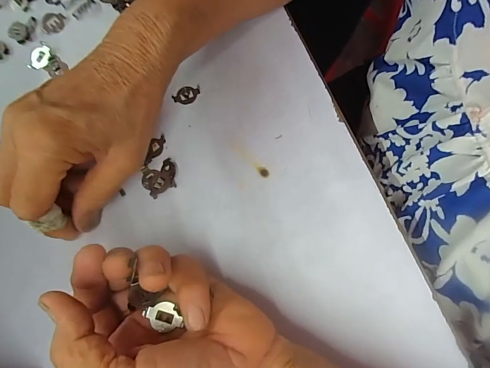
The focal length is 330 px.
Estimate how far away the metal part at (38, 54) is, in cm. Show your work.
Endpoints: (42, 42), (42, 69)
Actual size ≈ 2.3 cm
Size in pixels = 69 − 42 = 27 px
Distance from the camera = focal length × actual size ÷ size in pixels = 330 × 2.3 ÷ 27 = 28.1 cm
